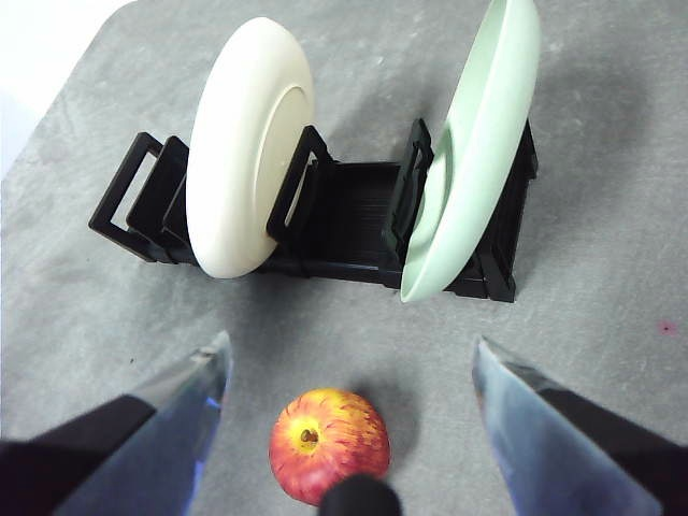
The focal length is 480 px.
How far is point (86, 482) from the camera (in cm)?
7.0
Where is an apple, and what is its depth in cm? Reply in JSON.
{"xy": [327, 442], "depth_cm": 28.6}
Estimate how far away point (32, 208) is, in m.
0.70
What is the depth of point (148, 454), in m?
0.09
